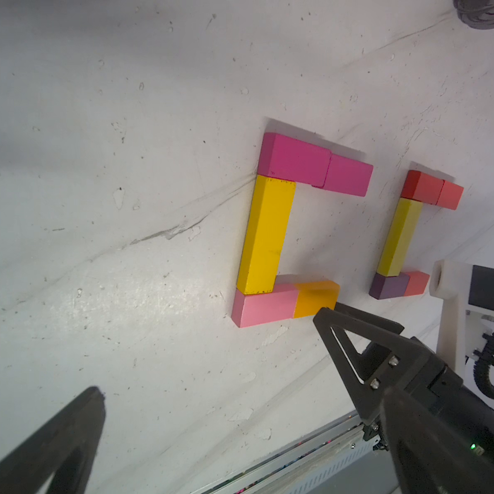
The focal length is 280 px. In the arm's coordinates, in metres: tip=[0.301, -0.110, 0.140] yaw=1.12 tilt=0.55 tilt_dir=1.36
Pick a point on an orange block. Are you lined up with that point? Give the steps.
Orange block: pixel (315, 297)
Spot straight below the gripper: (156, 269)
Gap right in the picture ≈ 0.143 m
Gap up in the picture ≈ -0.057 m
Picture right, in the arm's axes = (cos(yaw), sin(yaw)) = (cos(1.12), sin(1.12)) = (0.436, 0.900)
Picture up, in the arm's axes = (-sin(yaw), cos(yaw)) = (-0.900, 0.436)
Move = gap right × picture right + gap up × picture up = 0.143 × (0.436, 0.900) + (-0.057) × (-0.900, 0.436) = (0.114, 0.104) m
Target = tip + move = (0.301, -0.110) + (0.114, 0.104) = (0.415, -0.006) m
Distance to move = √(0.114² + 0.104²) = 0.154 m
Lined up (within 0.02 m)? 0.154 ≥ 0.02, so no
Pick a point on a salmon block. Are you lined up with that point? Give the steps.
Salmon block: pixel (416, 283)
Spot straight below the gripper: (156, 269)
Gap right in the picture ≈ 0.339 m
Gap up in the picture ≈ -0.096 m
Picture right, in the arm's axes = (cos(yaw), sin(yaw)) = (cos(1.12), sin(1.12)) = (0.436, 0.900)
Picture up, in the arm's axes = (-sin(yaw), cos(yaw)) = (-0.900, 0.436)
Move = gap right × picture right + gap up × picture up = 0.339 × (0.436, 0.900) + (-0.096) × (-0.900, 0.436) = (0.234, 0.263) m
Target = tip + move = (0.301, -0.110) + (0.234, 0.263) = (0.535, 0.153) m
Distance to move = √(0.234² + 0.263²) = 0.352 m
Lined up (within 0.02 m)? 0.352 ≥ 0.02, so no
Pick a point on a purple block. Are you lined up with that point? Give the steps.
Purple block: pixel (389, 286)
Spot straight below the gripper: (156, 269)
Gap right in the picture ≈ 0.272 m
Gap up in the picture ≈ -0.083 m
Picture right, in the arm's axes = (cos(yaw), sin(yaw)) = (cos(1.12), sin(1.12)) = (0.436, 0.900)
Picture up, in the arm's axes = (-sin(yaw), cos(yaw)) = (-0.900, 0.436)
Move = gap right × picture right + gap up × picture up = 0.272 × (0.436, 0.900) + (-0.083) × (-0.900, 0.436) = (0.193, 0.209) m
Target = tip + move = (0.301, -0.110) + (0.193, 0.209) = (0.494, 0.099) m
Distance to move = √(0.193² + 0.209²) = 0.284 m
Lined up (within 0.02 m)? 0.284 ≥ 0.02, so no
